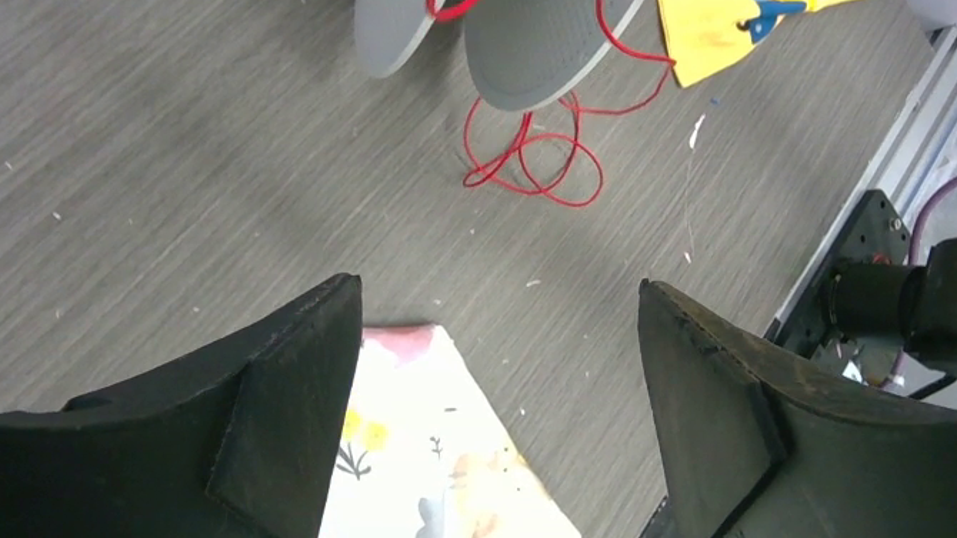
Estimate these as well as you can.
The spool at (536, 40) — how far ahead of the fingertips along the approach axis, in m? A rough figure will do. 0.14 m
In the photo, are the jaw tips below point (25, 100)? Yes
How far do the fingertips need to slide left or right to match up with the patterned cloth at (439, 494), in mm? 31 mm to the left
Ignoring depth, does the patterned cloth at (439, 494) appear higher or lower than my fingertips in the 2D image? Lower
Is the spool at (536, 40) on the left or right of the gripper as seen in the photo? Right
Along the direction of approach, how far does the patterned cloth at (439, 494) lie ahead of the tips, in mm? 6 mm
